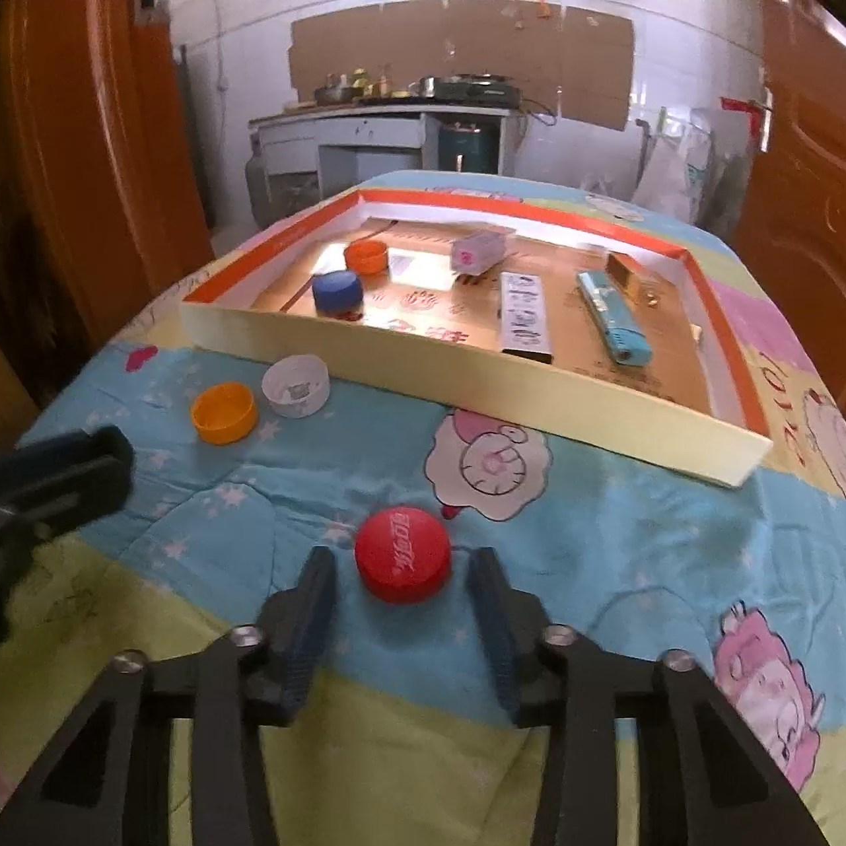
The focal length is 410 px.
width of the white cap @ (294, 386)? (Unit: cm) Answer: The width across the white cap @ (294, 386) works out to 3.0 centimetres.
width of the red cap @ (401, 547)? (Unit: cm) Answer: The width across the red cap @ (401, 547) works out to 2.9 centimetres.
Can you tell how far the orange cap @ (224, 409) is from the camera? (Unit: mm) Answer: The camera is separated from the orange cap @ (224, 409) by 169 millimetres.
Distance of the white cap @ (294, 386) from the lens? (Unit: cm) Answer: The distance from the camera to the white cap @ (294, 386) is 17.5 centimetres.
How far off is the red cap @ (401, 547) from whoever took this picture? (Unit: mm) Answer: Along the camera's viewing axis, the red cap @ (401, 547) is 121 millimetres out.
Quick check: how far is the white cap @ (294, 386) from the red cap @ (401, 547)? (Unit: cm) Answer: From the white cap @ (294, 386) to the red cap @ (401, 547) it is 9.3 centimetres.
